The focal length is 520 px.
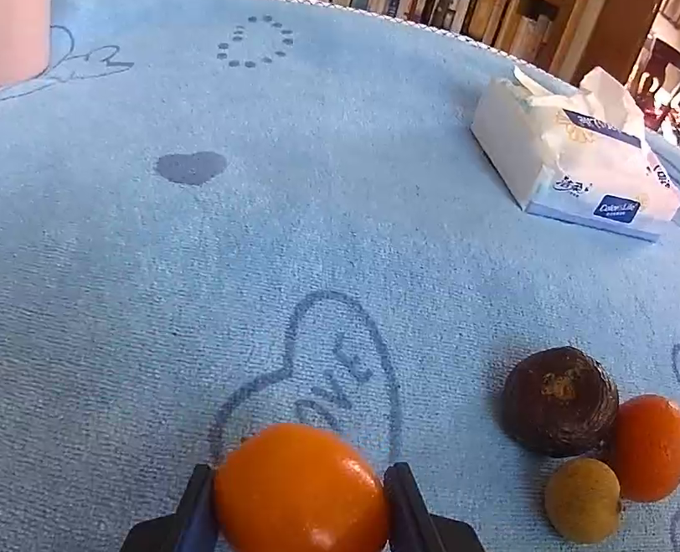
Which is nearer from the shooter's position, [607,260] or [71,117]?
[71,117]

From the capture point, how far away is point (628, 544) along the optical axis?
145 mm

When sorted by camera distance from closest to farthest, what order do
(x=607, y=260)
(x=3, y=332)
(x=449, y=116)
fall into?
1. (x=3, y=332)
2. (x=607, y=260)
3. (x=449, y=116)

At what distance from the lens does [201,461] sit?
0.433 ft

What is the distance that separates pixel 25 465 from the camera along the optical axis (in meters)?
0.114

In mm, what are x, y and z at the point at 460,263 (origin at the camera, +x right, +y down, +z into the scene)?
(53, -6, 223)

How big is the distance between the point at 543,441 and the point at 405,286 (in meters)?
0.080

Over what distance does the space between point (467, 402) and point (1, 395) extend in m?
0.153

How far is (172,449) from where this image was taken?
0.132 m

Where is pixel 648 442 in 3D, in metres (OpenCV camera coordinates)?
(0.106, 0.052, 0.146)

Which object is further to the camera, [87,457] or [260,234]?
[260,234]

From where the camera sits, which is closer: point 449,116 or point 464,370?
point 464,370

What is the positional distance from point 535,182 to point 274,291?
167 mm

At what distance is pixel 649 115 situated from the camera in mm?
2609

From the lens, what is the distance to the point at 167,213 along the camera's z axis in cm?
19.7

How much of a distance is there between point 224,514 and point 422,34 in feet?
1.278

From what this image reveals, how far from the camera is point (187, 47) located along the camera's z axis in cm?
32.5

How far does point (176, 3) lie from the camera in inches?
13.85

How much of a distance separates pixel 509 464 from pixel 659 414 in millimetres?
58

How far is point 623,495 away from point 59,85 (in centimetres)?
35.2

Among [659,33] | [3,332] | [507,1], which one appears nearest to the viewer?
[3,332]

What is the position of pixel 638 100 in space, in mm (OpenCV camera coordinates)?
(1772, -1090, 2579)

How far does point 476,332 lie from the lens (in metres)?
0.196
